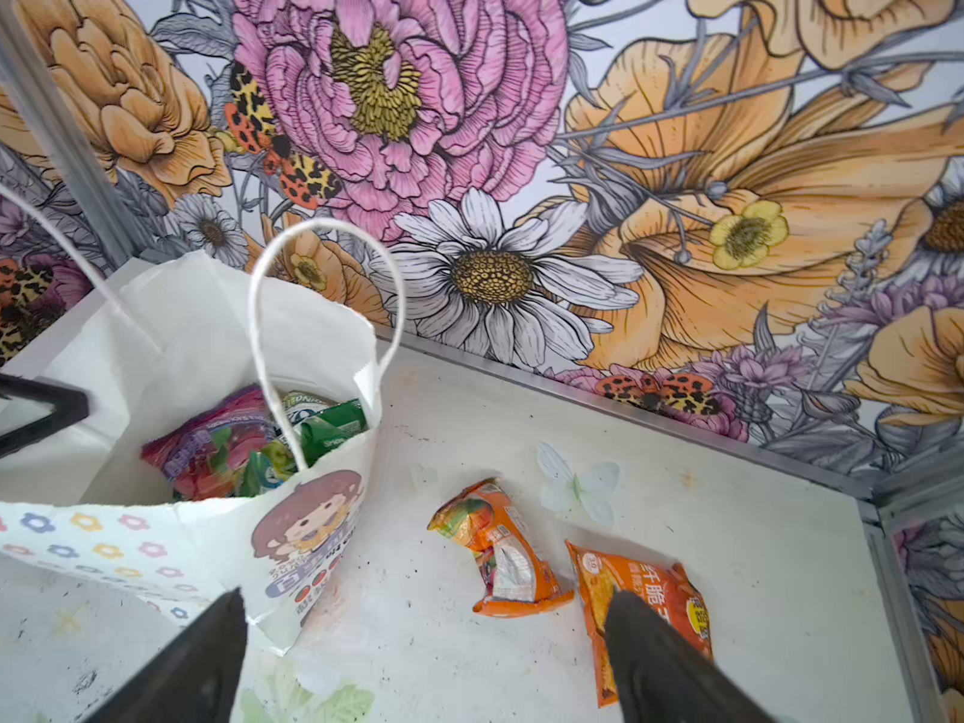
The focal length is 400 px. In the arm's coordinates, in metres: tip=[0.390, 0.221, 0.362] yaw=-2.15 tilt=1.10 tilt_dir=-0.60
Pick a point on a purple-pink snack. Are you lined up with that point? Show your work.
Purple-pink snack: pixel (210, 445)
Where the gripper would land, going straight down: (405, 679)
Offset right in the picture ≈ -0.159 m
Offset up in the picture ≈ 0.137 m
Picture right, in the arm's axes = (cos(yaw), sin(yaw)) = (cos(-2.15), sin(-2.15)) = (-0.547, -0.837)
Picture up, in the arm's axes = (-sin(yaw), cos(yaw)) = (0.837, -0.547)
Move = offset right * picture right + offset up * picture up = -0.159 * (-0.547, -0.837) + 0.137 * (0.837, -0.547) = (0.202, 0.058) m
Goal = tip + move = (0.390, 0.221) + (0.202, 0.058) = (0.592, 0.279) m
Length of the move = sqrt(0.202^2 + 0.058^2) = 0.210 m
Lined up (within 0.02 m)? 0.210 >= 0.02, so no
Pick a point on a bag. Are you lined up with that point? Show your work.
Bag: pixel (141, 544)
Where the gripper would land, going straight down: (405, 679)
Offset right in the picture ≈ -0.142 m
Offset up in the picture ≈ 0.048 m
Picture right, in the arm's axes = (cos(yaw), sin(yaw)) = (cos(-2.15), sin(-2.15)) = (-0.547, -0.837)
Picture up, in the arm's axes = (-sin(yaw), cos(yaw)) = (0.837, -0.547)
Move = offset right * picture right + offset up * picture up = -0.142 * (-0.547, -0.837) + 0.048 * (0.837, -0.547) = (0.118, 0.093) m
Goal = tip + move = (0.390, 0.221) + (0.118, 0.093) = (0.508, 0.314) m
Length of the move = sqrt(0.118^2 + 0.093^2) = 0.150 m
Lined up (within 0.02 m)? 0.150 >= 0.02, so no
